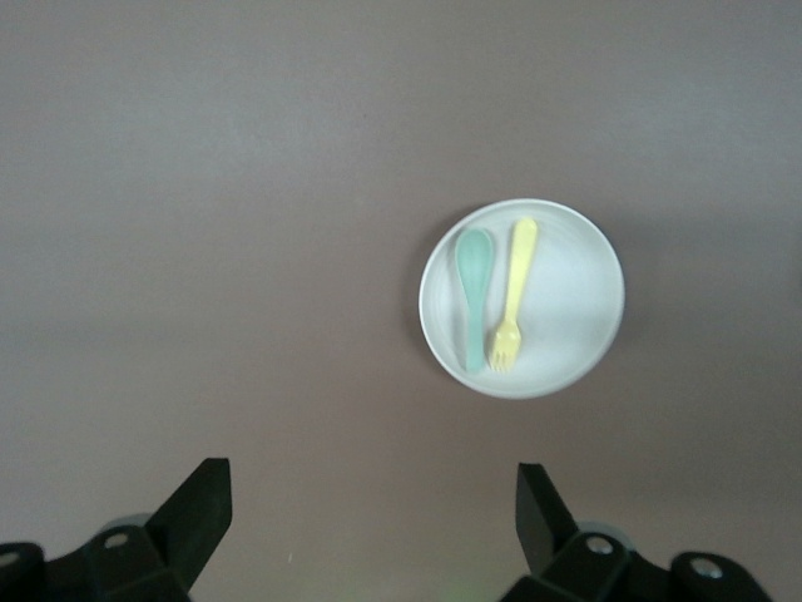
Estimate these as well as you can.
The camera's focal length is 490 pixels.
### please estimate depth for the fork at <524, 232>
18.5 in.

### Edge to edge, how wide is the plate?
7.9 in.

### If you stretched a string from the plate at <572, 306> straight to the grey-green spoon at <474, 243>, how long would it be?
4.8 in.

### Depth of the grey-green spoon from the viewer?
18.3 in.

